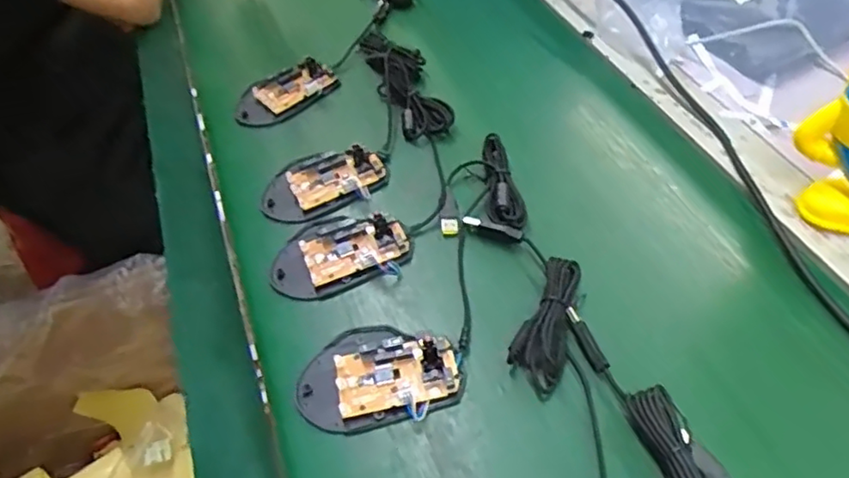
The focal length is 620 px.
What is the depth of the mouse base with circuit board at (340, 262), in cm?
49.3
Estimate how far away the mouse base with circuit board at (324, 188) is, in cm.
54.3
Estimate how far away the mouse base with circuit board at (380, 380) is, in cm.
41.9
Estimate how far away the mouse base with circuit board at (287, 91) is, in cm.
63.2
